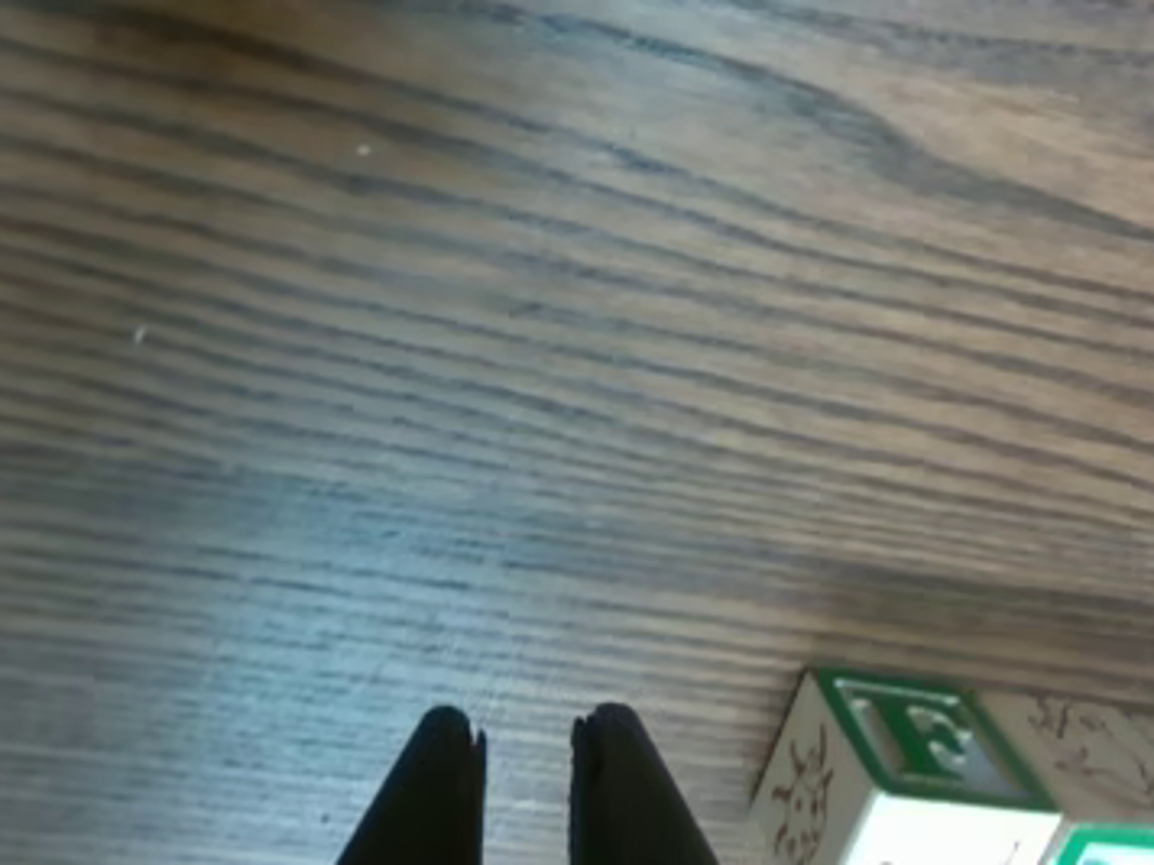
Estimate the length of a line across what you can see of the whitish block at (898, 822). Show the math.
True span ~ 4.4 cm
Edges: (753, 803), (1046, 842)
Span in the image = sqrt((1046 - 753)**2 + (842 - 803)**2) = 296 px
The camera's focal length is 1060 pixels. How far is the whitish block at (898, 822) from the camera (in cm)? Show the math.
Depth = focal length * true span / span in the image = 1060 * 4.4 / 296 = 15.8 cm
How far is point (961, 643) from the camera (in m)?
0.172
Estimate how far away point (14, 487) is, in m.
0.143
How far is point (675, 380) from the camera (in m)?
0.148
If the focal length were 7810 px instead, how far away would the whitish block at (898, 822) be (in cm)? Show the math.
Depth = focal length * true span / span in the image = 7810 * 4.4 / 296 = 116.1 cm
